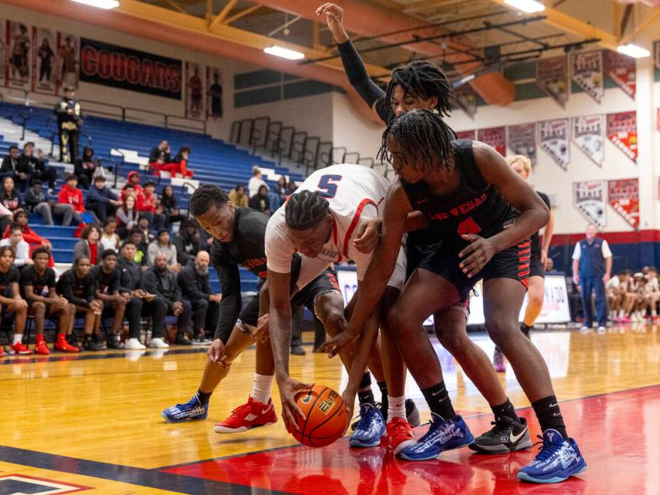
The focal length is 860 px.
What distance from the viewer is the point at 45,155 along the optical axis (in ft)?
59.9

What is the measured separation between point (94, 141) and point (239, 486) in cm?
1930

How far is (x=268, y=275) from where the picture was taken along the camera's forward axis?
12.4 feet

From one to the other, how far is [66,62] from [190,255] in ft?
41.4

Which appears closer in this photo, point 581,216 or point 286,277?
point 286,277

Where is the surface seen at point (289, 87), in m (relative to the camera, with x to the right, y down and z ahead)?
(-1.26, -5.01, 27.05)

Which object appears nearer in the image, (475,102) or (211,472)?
(211,472)

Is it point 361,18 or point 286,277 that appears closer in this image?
point 286,277

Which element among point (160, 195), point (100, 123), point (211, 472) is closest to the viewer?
point (211, 472)

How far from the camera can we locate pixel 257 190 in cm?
1749

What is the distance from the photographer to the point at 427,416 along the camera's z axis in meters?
4.92

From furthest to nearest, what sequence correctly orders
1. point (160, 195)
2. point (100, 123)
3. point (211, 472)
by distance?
point (100, 123) → point (160, 195) → point (211, 472)

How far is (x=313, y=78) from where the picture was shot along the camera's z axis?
2391 centimetres

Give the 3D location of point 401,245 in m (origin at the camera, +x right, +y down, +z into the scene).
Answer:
(0.33, -0.01, 3.95)

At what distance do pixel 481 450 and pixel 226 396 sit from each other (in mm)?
2543

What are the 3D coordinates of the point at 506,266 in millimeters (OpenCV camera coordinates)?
(744, 80, 3629)

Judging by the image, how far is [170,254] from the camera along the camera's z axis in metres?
12.8

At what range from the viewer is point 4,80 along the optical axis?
22398mm

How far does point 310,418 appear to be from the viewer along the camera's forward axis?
3.42 m

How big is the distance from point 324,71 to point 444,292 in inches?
816

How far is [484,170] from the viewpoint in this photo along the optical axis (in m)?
3.43

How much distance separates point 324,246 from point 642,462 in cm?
158

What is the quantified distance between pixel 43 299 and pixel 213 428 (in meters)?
6.24
